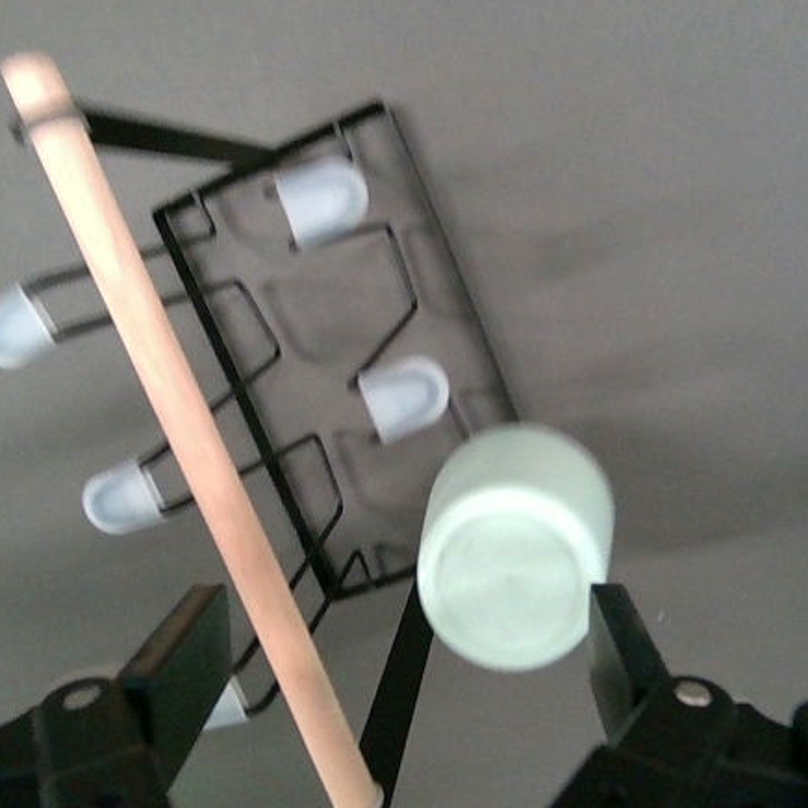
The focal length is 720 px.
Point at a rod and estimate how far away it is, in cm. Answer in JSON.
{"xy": [160, 343], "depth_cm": 19.4}
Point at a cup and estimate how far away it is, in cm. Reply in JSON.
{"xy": [512, 547], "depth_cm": 21.1}
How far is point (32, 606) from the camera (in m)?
0.420
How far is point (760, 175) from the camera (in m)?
0.334
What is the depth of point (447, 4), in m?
0.334
